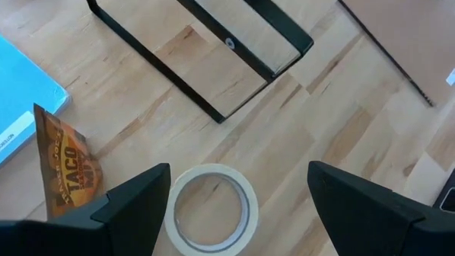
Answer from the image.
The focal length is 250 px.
Along the tool axis, the taco-seasoning packet at column 65, row 172 sits beyond the tool tip by 5.3 cm.
In this image, the taco-seasoning packet at column 65, row 172 sits on the gripper's left.
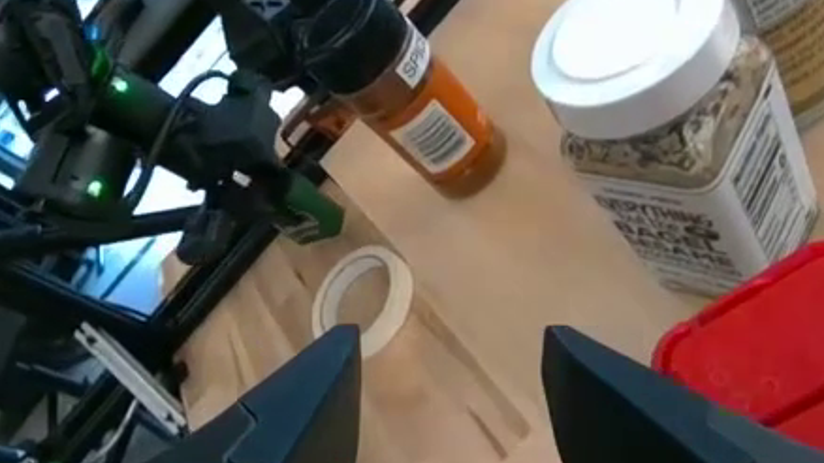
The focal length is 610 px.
In this image, the red tin at column 809, row 347 sits on the gripper's right.
